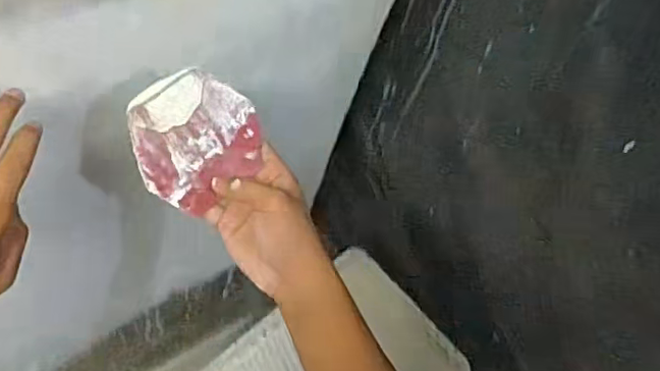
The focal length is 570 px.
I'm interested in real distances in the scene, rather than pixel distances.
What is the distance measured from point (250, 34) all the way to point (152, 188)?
181 millimetres

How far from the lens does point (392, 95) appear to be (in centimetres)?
83.9

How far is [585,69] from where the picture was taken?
1.784 ft

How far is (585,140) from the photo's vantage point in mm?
579

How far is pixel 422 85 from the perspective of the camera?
0.77 metres

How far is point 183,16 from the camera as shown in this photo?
46.3 cm

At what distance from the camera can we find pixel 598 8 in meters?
0.50

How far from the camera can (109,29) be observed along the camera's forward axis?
1.420ft

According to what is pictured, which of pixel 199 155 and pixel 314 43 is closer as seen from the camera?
pixel 199 155

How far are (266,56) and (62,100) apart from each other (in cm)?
19.3

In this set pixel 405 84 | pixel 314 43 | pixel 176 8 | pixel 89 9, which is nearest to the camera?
pixel 89 9

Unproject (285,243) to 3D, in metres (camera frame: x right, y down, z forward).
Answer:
(-0.033, 0.042, 0.424)

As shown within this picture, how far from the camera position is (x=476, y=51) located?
2.173 ft

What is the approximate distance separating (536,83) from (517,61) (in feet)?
0.10

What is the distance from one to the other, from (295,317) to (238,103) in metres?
0.17

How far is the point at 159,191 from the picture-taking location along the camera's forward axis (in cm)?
43.3

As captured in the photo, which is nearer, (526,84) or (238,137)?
(238,137)

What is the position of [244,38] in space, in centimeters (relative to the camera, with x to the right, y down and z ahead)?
(-7.8, -13.5, 52.8)

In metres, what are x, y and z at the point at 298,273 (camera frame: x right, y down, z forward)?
(-0.023, 0.065, 0.424)

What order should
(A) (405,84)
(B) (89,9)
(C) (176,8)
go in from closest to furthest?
(B) (89,9) → (C) (176,8) → (A) (405,84)

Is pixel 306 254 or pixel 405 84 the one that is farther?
pixel 405 84

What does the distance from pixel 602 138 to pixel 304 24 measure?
1.010 ft

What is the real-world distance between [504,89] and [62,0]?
0.47 meters
